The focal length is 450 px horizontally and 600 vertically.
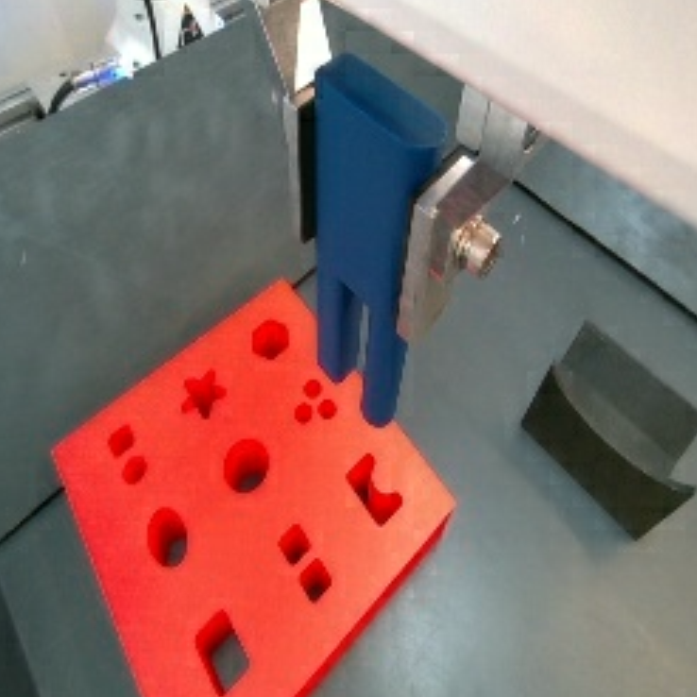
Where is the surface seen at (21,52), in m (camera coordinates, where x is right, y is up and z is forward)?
(-0.494, 0.336, 0.654)

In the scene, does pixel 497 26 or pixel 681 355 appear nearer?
pixel 497 26

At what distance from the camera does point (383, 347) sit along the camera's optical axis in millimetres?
151

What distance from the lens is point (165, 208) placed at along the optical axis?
1.360 feet

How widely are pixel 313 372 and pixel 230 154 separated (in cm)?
19.3

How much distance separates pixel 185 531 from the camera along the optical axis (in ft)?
1.137

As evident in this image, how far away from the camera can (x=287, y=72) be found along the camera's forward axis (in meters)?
0.122

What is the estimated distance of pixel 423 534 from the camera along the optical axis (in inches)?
13.00

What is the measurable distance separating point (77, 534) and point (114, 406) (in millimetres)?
88

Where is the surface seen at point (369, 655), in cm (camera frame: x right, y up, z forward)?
(1.6, -17.6, 33.6)

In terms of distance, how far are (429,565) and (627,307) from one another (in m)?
0.336

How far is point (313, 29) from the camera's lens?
125 millimetres

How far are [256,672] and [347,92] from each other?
0.897 ft

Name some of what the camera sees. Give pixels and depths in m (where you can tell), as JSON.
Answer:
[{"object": "red block", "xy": [196, 590], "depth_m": 0.304}, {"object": "dark fixture", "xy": [613, 426]}]

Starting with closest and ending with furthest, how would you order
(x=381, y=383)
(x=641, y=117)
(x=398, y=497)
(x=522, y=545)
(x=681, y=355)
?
(x=641, y=117) → (x=381, y=383) → (x=398, y=497) → (x=522, y=545) → (x=681, y=355)

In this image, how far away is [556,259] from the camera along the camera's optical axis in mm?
542

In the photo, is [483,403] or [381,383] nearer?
[381,383]

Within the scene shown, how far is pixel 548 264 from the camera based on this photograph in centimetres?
53.7
